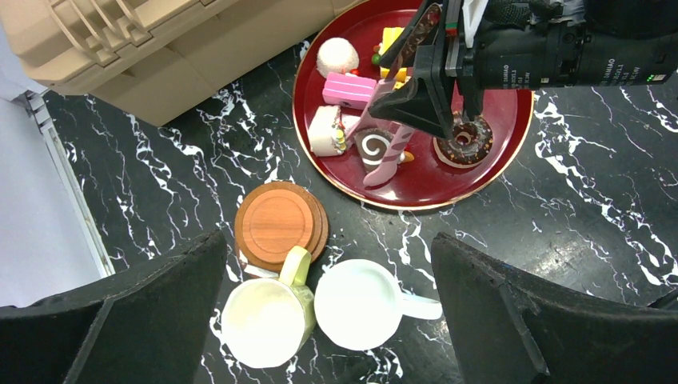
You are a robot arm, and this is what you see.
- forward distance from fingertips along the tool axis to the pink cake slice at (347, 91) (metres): 0.305
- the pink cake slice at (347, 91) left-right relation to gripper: right
